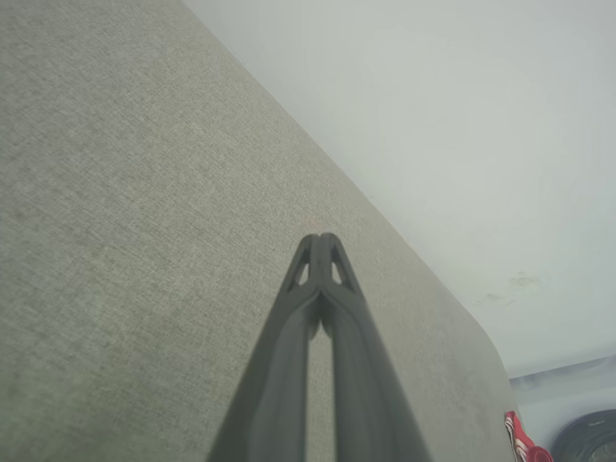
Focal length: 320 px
the surface at <208, 373> distance to camera:
173 mm
the surface at <561, 405> depth value:
979 mm
more distant: the surface at <537, 224> or the surface at <598, 396>:
the surface at <598, 396>
the surface at <171, 110> z-depth:
241 mm
the surface at <566, 92> depth (from camera):
487 mm
distance between the surface at <598, 396> and the surface at <482, 88>:
1067 mm
straight-line distance the surface at <561, 405> to the surface at <208, 373>:
1302 mm
